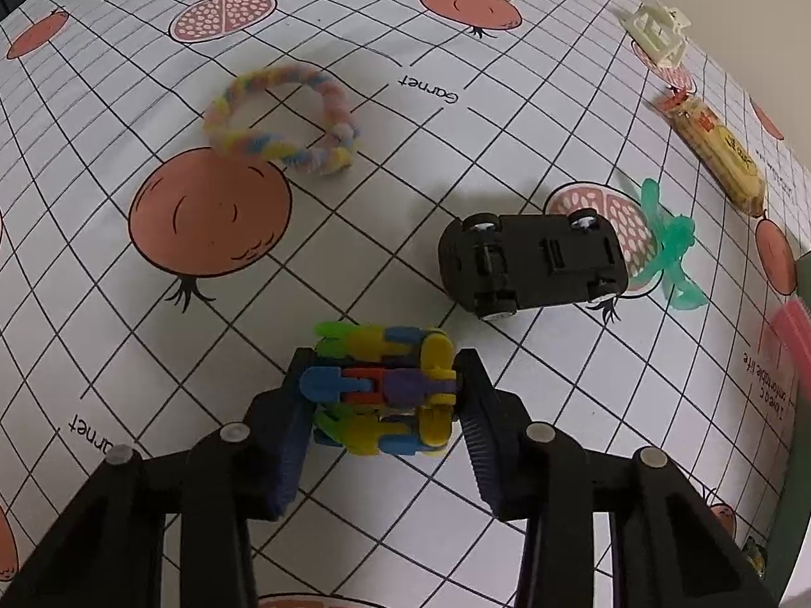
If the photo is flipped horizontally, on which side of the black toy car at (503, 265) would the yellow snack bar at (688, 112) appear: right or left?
Left.

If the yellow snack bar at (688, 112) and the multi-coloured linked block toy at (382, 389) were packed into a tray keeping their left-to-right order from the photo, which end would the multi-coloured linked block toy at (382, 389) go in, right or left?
Left.

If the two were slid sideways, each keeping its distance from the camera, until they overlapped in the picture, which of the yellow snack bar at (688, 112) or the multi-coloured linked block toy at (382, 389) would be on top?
The multi-coloured linked block toy.

